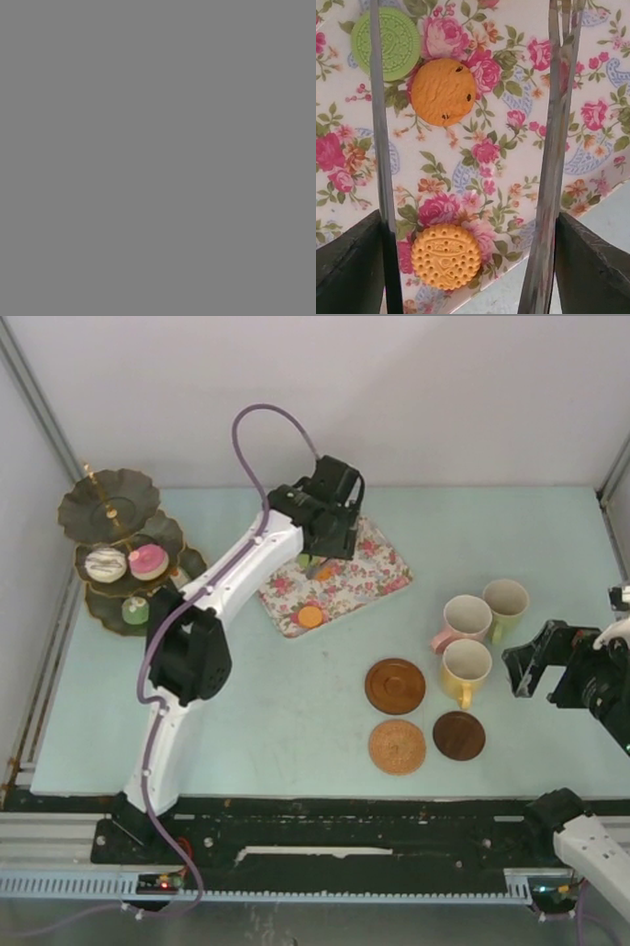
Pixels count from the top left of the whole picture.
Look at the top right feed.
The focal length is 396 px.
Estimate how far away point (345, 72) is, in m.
0.257
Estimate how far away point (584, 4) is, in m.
0.247
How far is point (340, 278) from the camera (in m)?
0.093
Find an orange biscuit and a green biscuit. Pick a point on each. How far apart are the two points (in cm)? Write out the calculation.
Orange biscuit: pixel (444, 91), depth ≈ 25.1 cm
Green biscuit: pixel (385, 43), depth ≈ 24.6 cm
Difference across the image ≈ 4.6 cm
Depth difference = 25.1 - 24.6 = 0.5 cm
Straight-line distance = √(difference across the image² + depth difference²) = √(4.6² + 0.5²) = 4.6 cm
